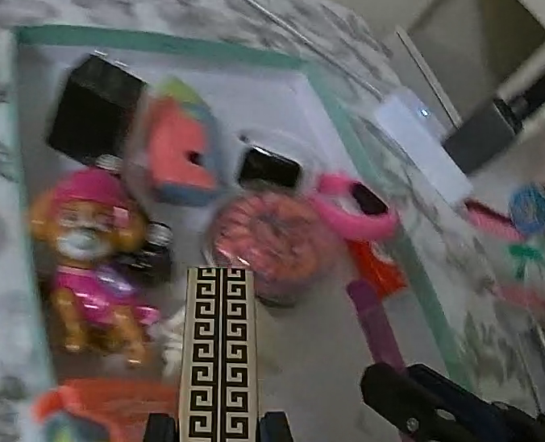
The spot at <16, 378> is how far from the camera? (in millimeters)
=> Maybe 180 millimeters.
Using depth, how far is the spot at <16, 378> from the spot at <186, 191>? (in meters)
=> Best guess: 0.131 meters.
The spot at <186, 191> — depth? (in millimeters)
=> 263 millimeters or so.
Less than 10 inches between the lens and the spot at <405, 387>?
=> Yes.
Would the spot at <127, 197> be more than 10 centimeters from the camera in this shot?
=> Yes.
